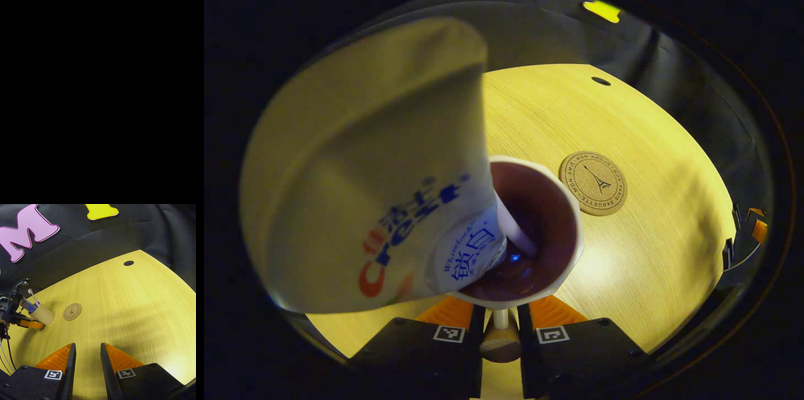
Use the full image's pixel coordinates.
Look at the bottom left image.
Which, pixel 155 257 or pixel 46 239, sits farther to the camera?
pixel 155 257

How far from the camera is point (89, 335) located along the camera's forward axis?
0.968 ft

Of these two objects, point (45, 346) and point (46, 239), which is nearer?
point (45, 346)

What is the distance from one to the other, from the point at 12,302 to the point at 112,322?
12.92 inches

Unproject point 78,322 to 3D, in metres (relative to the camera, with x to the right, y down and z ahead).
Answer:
(-0.065, 0.081, 0.352)

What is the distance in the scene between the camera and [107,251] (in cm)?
53.8

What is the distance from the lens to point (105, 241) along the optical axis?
48.0 cm

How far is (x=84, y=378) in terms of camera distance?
0.20 m

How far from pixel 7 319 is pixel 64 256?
18.67 inches

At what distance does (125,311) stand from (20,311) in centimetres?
79.1

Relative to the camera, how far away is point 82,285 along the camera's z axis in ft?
1.69

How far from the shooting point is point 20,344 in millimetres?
383

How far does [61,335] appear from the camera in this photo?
339 millimetres

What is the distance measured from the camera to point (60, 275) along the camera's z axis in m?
0.63

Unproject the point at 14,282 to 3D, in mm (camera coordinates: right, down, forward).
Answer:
(-610, -159, 565)

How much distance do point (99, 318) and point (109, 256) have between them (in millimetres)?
452

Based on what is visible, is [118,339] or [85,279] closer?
[118,339]
